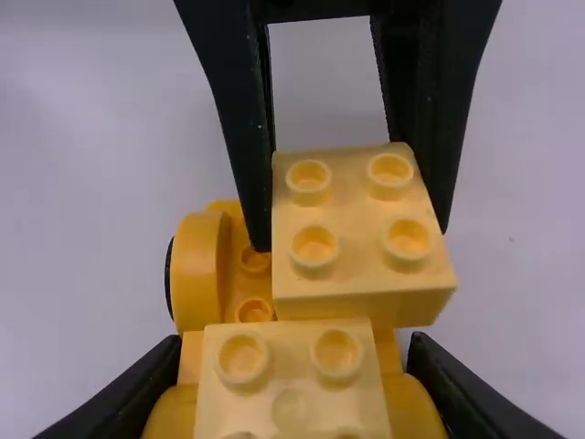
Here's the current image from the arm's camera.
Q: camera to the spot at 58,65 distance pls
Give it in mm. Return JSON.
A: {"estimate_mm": 199}
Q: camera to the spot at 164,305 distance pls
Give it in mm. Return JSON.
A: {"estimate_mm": 114}
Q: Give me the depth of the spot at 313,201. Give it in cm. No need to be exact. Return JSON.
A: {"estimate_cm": 7}
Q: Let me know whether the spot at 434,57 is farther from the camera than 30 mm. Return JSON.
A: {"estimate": true}
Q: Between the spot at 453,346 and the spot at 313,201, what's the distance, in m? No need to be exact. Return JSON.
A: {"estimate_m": 0.07}
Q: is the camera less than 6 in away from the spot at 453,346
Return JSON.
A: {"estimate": true}
